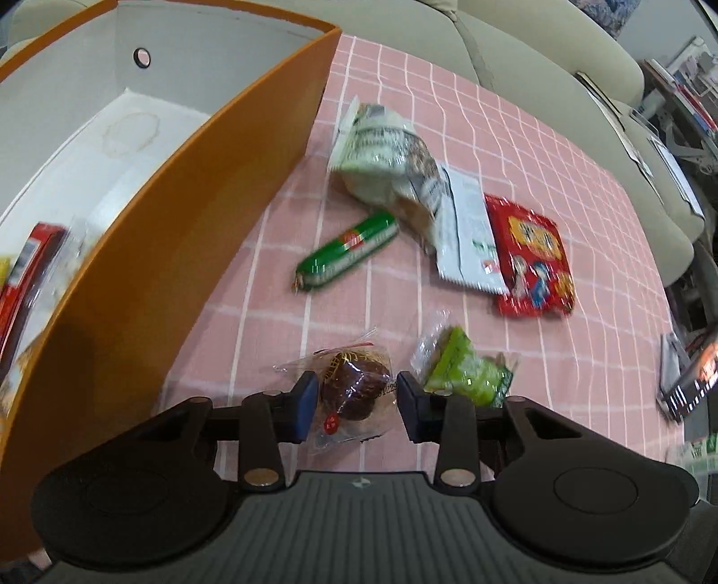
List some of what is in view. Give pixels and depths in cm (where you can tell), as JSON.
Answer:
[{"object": "green sausage stick", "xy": [347, 251], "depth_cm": 20.0}, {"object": "green-white bread bag", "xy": [390, 157], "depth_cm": 18.8}, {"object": "white sachet", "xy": [468, 234], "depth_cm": 25.2}, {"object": "red packet", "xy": [27, 277]}, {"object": "orange box", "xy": [189, 215], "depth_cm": 10.9}, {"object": "red snack bag", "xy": [531, 256], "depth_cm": 25.3}]

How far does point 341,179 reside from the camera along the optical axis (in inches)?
9.61

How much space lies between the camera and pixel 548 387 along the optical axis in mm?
233

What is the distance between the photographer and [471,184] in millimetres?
288

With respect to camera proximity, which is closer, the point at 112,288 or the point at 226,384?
the point at 112,288

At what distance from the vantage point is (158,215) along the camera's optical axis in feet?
0.286

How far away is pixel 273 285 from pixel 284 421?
115 mm

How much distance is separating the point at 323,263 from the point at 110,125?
0.768 ft

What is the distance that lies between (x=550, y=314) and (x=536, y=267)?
48 mm

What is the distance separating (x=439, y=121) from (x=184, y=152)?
320 mm

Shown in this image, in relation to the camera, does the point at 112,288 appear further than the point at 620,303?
No

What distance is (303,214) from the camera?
0.730 ft

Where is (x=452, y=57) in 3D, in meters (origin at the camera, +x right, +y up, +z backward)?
(0.157, 0.423, -0.456)

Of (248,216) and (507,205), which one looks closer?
(248,216)

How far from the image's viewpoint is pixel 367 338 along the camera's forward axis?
20.4 centimetres

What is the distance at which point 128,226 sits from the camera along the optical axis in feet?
0.242

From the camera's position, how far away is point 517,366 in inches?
9.11

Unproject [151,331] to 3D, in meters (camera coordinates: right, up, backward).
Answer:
(-0.086, -0.013, -0.117)
